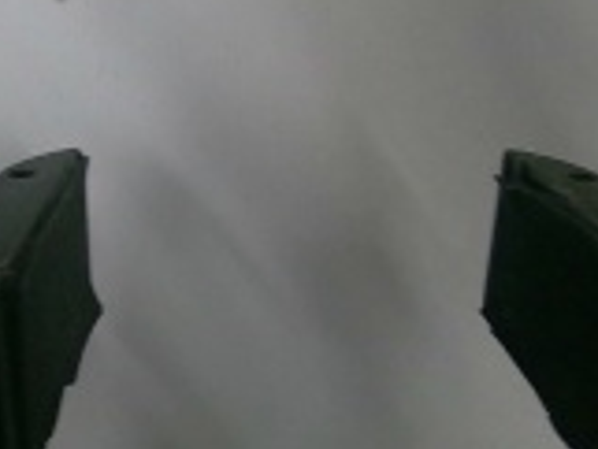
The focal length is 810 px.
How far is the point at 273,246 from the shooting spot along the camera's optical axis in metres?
0.121

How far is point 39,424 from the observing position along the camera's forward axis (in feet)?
0.245

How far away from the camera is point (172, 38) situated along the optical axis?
113mm

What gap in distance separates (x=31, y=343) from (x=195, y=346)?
52mm

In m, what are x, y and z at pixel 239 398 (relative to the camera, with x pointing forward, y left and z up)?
(0.125, 0.009, -0.027)

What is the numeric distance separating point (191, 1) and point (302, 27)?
1.7 centimetres

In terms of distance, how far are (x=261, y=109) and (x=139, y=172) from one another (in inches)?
0.79

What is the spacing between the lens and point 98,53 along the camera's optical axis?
112mm

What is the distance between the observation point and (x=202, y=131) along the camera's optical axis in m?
0.116

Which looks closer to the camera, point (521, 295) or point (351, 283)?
point (521, 295)

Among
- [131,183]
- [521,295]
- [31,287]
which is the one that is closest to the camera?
[31,287]

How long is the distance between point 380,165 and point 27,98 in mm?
52

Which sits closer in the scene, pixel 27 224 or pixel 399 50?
pixel 27 224

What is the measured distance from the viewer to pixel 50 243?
7.8 centimetres

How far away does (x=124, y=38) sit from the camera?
0.367 ft

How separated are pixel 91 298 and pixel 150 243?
0.049ft

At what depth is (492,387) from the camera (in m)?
0.132

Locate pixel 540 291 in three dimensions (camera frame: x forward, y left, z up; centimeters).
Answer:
(8.9, -2.5, -0.7)

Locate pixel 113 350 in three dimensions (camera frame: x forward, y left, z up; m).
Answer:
(0.119, 0.028, -0.019)

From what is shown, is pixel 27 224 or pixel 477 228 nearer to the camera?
pixel 27 224

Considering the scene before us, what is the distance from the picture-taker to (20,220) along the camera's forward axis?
7.6cm

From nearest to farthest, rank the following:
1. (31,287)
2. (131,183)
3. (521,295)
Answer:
(31,287) < (521,295) < (131,183)
